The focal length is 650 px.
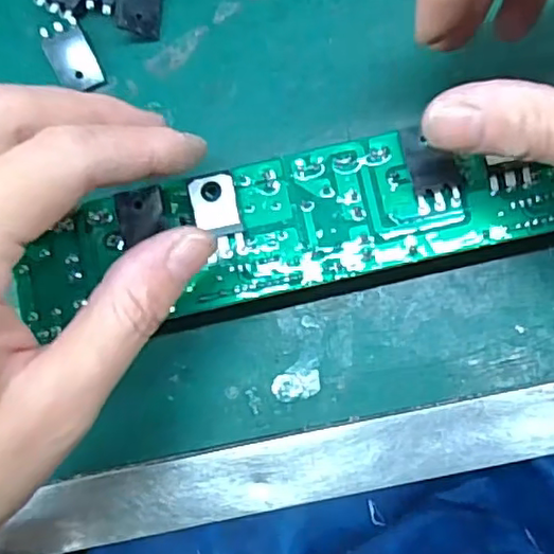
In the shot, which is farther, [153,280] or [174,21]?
[174,21]

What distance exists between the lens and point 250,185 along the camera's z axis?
21.8cm

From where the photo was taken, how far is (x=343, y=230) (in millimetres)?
213

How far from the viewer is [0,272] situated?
0.493 ft

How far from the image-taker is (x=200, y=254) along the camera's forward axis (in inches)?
7.12

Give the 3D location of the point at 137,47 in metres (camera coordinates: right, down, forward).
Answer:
(-0.051, -0.086, 0.255)

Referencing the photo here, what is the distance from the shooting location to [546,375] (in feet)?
0.732

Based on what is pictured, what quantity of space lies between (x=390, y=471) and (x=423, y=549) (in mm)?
112

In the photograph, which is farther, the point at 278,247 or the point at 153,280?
the point at 278,247

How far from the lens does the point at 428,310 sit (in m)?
0.233

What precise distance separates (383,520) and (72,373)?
22.7 cm

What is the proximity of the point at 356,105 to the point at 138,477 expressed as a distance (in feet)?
0.514

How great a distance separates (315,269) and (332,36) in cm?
9.5

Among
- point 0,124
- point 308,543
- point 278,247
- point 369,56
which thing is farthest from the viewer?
point 308,543

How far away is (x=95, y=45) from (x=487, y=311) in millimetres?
176

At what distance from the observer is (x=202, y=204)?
0.706 feet

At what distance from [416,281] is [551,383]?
0.060 metres

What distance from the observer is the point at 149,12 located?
0.255 metres

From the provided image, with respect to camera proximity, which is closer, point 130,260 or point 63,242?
point 130,260

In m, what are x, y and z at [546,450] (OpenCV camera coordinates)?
(0.093, 0.060, 0.214)

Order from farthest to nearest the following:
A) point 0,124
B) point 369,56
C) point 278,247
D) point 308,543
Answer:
point 308,543, point 369,56, point 278,247, point 0,124

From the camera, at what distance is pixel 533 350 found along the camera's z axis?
22.6 cm

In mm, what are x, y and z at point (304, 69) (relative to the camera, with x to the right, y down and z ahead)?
(11, -77, 247)
